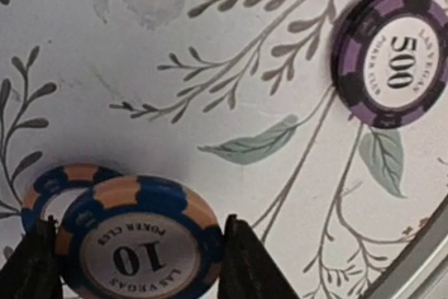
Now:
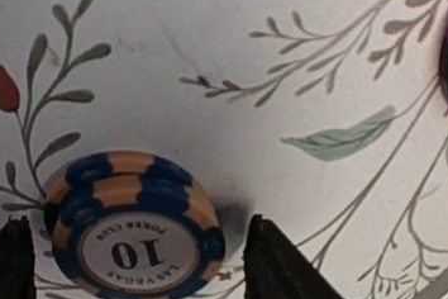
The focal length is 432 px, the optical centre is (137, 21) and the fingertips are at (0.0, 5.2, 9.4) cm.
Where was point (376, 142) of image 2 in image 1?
[285, 146]
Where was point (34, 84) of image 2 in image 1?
[4, 116]
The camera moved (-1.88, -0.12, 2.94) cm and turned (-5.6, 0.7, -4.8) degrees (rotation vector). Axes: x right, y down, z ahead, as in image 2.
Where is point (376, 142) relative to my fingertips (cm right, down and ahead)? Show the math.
Match in image 1: (285, 146)
Lens distortion: too large to triangulate
Depth by eye ≈ 9.0 cm
Right of the camera ≈ 5.7 cm
Down from the camera ≈ 2.9 cm
Offset = (right, down, depth) - fingertips = (5.7, 2.9, 9.0) - (0.0, 5.2, 9.4) = (5.7, -2.3, -0.4) cm
If I closed now, would that point be between the fingertips? no
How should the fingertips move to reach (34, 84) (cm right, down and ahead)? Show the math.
Match in image 1: (4, 116)
Lens distortion: too large to triangulate
Depth by eye ≈ 8.8 cm
Right of the camera = (x - centre x) × depth / focal length = (34 - 137) × 8.8 / 432 = -2.1 cm
Down from the camera = (y - centre y) × depth / focal length = (84 - 21) × 8.8 / 432 = 1.3 cm
Offset = (right, down, depth) - fingertips = (-2.1, 1.3, 8.8) - (0.0, 5.2, 9.4) = (-2.1, -3.9, -0.6) cm
If I closed now, would that point be between the fingertips? no
